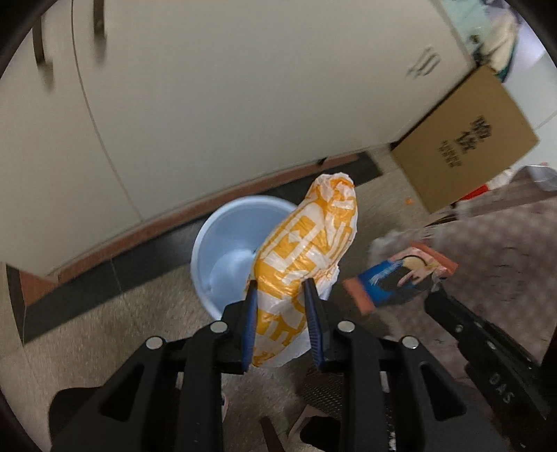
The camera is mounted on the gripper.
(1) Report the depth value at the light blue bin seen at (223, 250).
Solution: 0.517 m
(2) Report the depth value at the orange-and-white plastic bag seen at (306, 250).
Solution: 0.121 m
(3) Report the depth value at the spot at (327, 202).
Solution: 0.128 m
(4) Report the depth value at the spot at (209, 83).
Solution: 0.250 m
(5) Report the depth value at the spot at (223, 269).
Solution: 0.530 m
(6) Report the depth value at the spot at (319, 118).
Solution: 0.496 m
